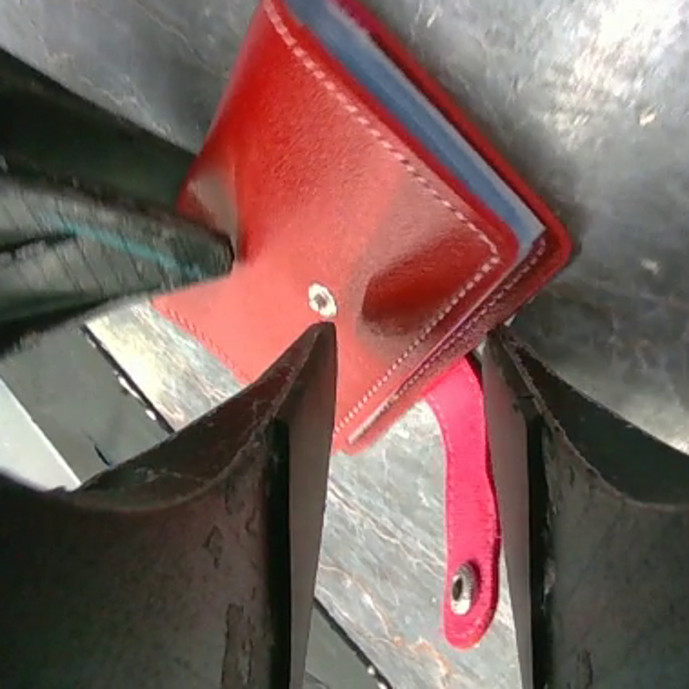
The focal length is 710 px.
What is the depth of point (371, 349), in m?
0.156
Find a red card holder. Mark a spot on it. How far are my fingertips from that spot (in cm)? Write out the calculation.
Where the fingertips would meet: at (408, 339), depth ≈ 14.9 cm
Red card holder: at (355, 229), depth ≈ 14.2 cm
Forward = object depth - fingertip depth = 14.2 - 14.9 = -0.7 cm
Right of the fingertips ≈ -1.0 cm
Down from the fingertips ≈ -2.3 cm
Total distance = √(forward² + right² + down²) = √((-0.7)² + (-1.0)² + (-2.3)²) = 2.6 cm
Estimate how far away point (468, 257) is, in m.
0.126
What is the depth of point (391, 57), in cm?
13.7
